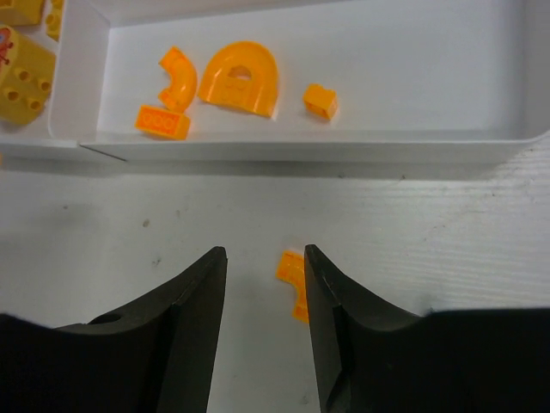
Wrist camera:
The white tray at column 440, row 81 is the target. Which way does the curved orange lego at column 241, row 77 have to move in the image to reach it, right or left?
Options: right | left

right

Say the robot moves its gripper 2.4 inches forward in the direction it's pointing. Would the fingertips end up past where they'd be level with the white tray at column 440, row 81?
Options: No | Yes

No

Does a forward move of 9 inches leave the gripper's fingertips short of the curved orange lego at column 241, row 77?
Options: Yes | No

No

